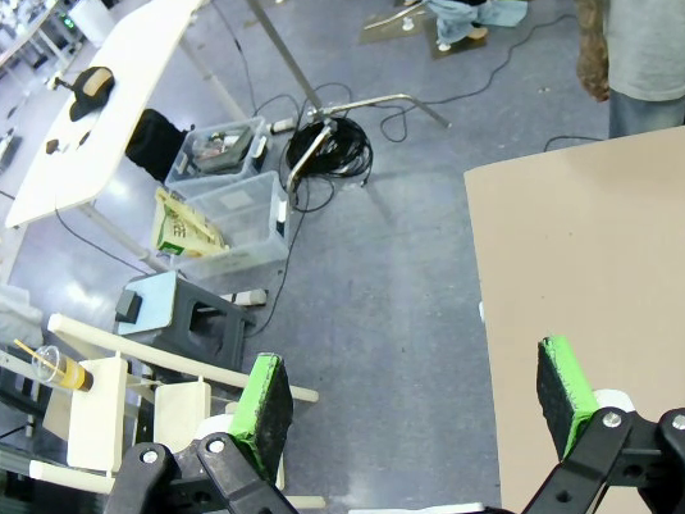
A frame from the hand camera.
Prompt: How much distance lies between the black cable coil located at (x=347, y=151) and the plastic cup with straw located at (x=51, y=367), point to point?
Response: ~148 centimeters

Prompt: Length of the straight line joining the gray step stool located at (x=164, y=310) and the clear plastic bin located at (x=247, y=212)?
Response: ~76 centimeters

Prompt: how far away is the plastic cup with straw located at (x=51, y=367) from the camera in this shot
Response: ~87 centimeters

